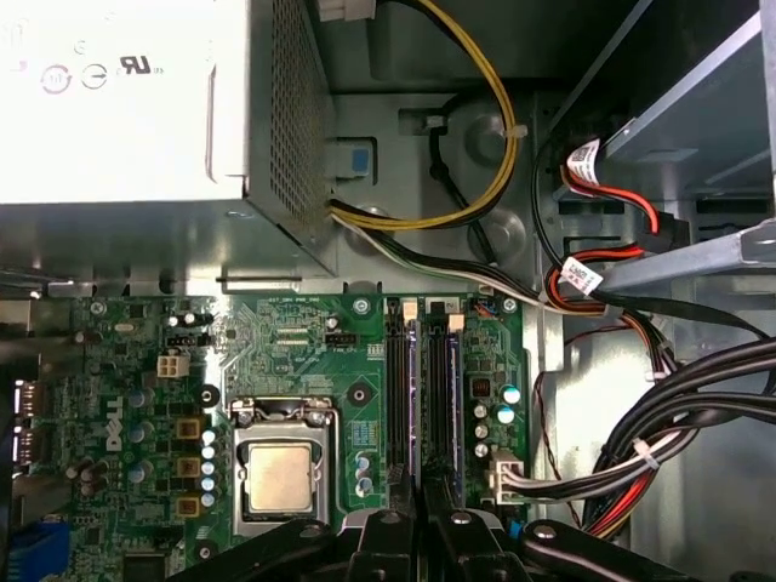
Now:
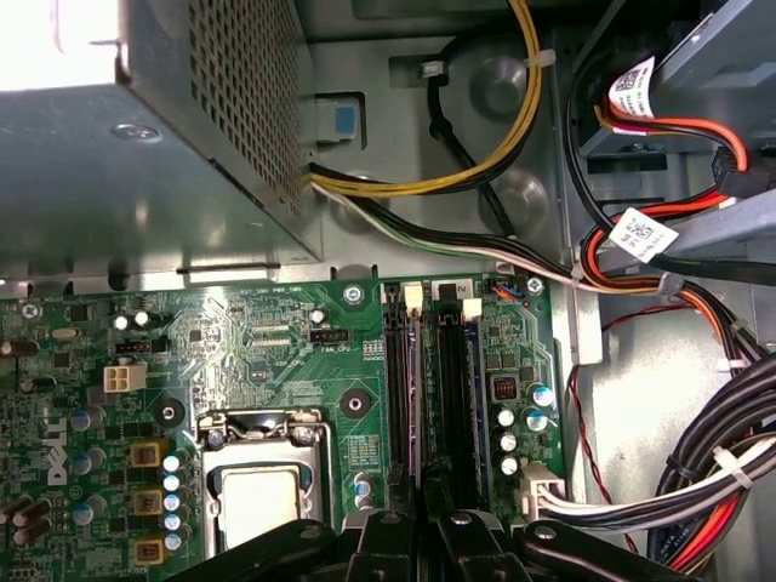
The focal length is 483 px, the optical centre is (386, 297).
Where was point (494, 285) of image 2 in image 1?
[476, 303]
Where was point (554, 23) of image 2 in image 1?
[536, 88]
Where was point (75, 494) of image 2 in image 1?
[128, 458]
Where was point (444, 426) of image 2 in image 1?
[430, 416]
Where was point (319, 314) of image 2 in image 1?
[333, 321]
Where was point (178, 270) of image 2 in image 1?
[217, 279]
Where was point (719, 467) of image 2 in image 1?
[637, 453]
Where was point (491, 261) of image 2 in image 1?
[475, 283]
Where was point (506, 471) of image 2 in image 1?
[478, 454]
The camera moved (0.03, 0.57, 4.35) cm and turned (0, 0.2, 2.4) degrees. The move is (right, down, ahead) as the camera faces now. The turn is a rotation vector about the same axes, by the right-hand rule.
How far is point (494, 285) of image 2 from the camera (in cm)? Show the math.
Match in image 1: (476, 303)
Lens distortion: small
Without the rotation = (476, 303) rotated by (0, -0.2, -2.4) degrees = (474, 299)
Parallax in x = 474 - 494 = -20 px
Pixels from centre = 474 - 386 = 88 px
Depth = (focal length * move right - pixels from centre * move ahead) / parallax = (483 * 0.03 - 88 * 4.35) / (-20) = (14.49 - 382.8) / (-20) = -368.31 / (-20) = 18.4 cm
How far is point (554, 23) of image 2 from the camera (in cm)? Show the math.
Match in image 1: (536, 88)
Lens distortion: small
Without the rotation = (536, 88) rotated by (0, -0.2, -2.4) degrees = (525, 82)
Parallax in y = 82 - 23 = 59 px
Pixels from centre = 82 - 297 = -215 px
Depth = (focal length * move down - pixels from centre * move ahead) / parallax = (483 * 0.57 - (-215) * 4.35) / 59 = (275.31 - (-935.25)) / 59 = 1210.56 / 59 = 20.5 cm
